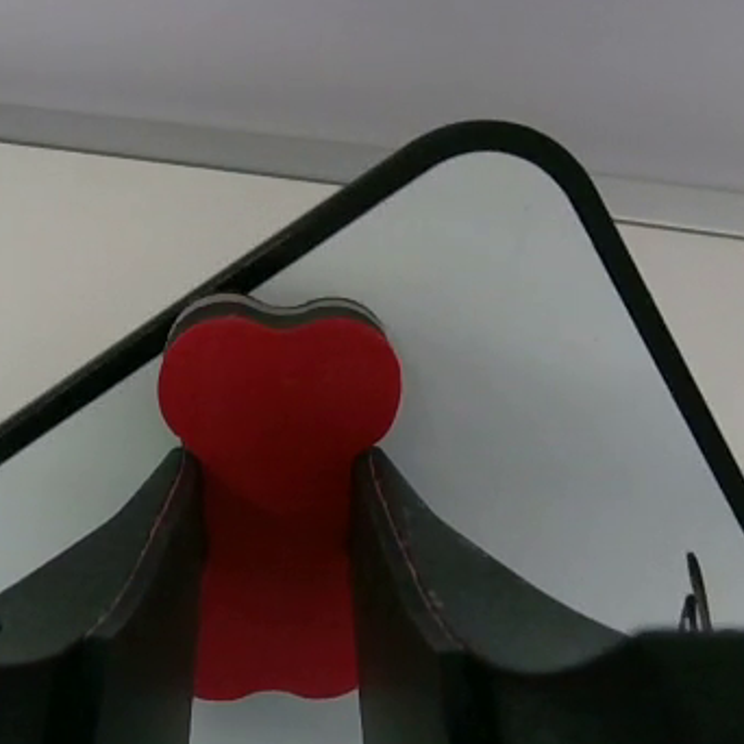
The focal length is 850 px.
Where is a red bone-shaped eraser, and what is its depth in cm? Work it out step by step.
Pixel: (277, 414)
Edge pixels: (280, 310), (280, 692)
Size in the image = 692 - 310 = 382 px
Real size ≈ 6.8 cm
Distance from the camera = focal length * real size / size in the image = 850 * 6.8 / 382 = 15.1 cm
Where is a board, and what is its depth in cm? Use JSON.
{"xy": [499, 403], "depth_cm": 17.3}
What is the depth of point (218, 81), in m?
0.407
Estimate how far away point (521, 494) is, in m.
0.178
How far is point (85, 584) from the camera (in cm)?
8.8
